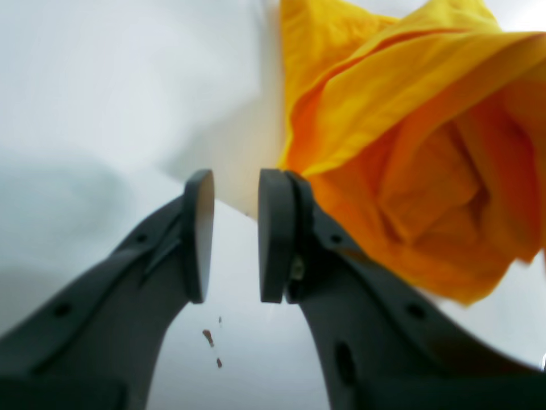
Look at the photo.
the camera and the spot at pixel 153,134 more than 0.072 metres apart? Yes.
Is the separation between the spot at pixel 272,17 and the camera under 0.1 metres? No.
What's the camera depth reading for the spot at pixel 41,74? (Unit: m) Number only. 0.151
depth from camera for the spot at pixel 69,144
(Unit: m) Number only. 0.152
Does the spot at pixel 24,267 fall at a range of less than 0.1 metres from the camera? No.
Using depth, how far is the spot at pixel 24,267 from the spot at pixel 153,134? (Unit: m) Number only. 0.093
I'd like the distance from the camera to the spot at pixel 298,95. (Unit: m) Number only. 0.196
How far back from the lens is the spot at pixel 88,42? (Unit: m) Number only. 0.162
